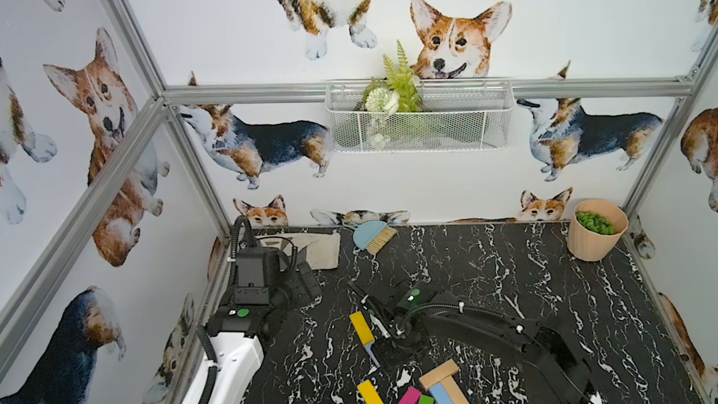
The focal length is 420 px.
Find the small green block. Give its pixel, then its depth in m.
(426, 403), 0.894 m
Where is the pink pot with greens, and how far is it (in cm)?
(597, 227), 107.4 cm
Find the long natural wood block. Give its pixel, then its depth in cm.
(439, 374), 94.0 cm
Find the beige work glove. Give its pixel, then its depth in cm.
(321, 248), 119.1 cm
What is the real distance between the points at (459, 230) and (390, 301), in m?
0.550
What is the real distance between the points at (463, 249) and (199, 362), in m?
0.733
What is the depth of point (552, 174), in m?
1.160
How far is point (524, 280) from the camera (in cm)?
111.6
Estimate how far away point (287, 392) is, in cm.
92.0
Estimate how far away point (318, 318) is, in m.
1.043
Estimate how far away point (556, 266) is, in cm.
115.1
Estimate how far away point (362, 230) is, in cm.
123.7
